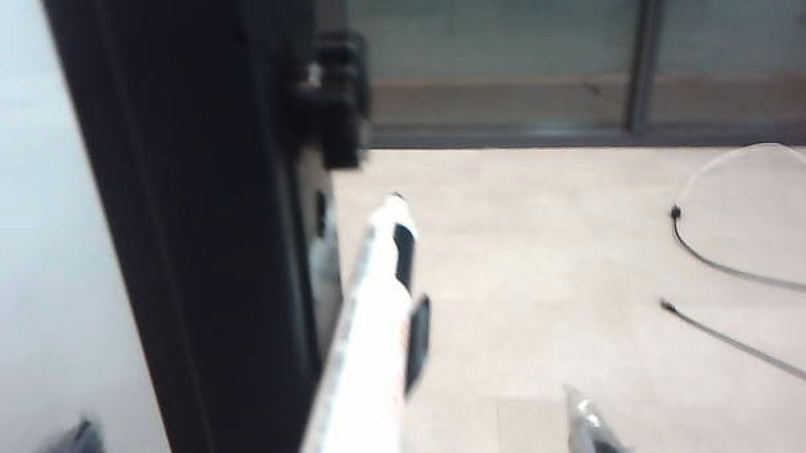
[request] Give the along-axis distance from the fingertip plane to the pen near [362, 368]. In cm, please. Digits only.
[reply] 1.1
